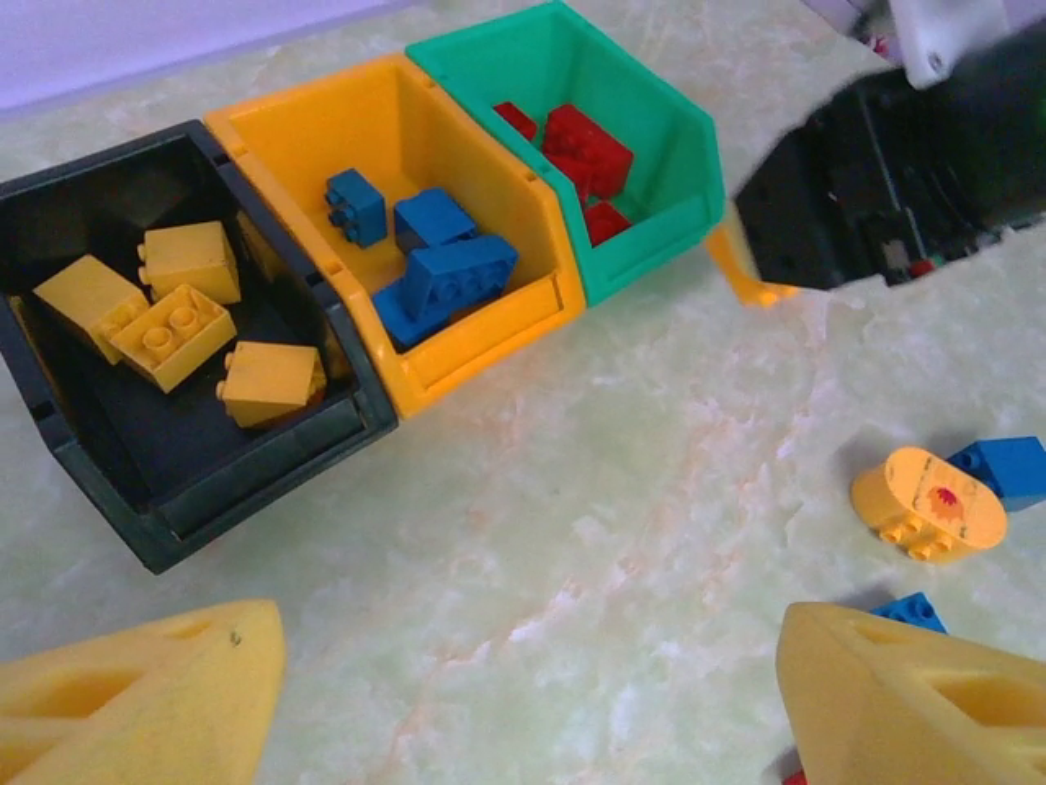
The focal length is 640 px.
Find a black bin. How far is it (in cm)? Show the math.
Pixel: (165, 465)
Edges: (65, 164), (272, 500)
Size in pixels = √((272 - 65)² + (500 - 164)²) = 395 px
Physical size ≈ 18.4 cm
Distance from the camera = focal length × physical size / size in pixels = 640 × 18.4 / 395 = 29.8 cm
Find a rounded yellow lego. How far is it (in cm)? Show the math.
Pixel: (924, 506)
Edges: (904, 550), (954, 468)
Size in pixels = √((954 - 904)² + (550 - 468)²) = 96 px
Physical size ≈ 4.9 cm
Distance from the camera = focal length × physical size / size in pixels = 640 × 4.9 / 96 = 32.7 cm
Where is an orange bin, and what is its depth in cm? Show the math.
Pixel: (376, 118)
Edges: (326, 77), (509, 352)
Size in pixels = √((509 - 326)² + (352 - 77)²) = 330 px
Physical size ≈ 18.2 cm
Distance from the camera = focal length × physical size / size in pixels = 640 × 18.2 / 330 = 35.3 cm
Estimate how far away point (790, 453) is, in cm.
35.7
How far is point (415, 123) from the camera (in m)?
0.379
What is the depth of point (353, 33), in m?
0.500
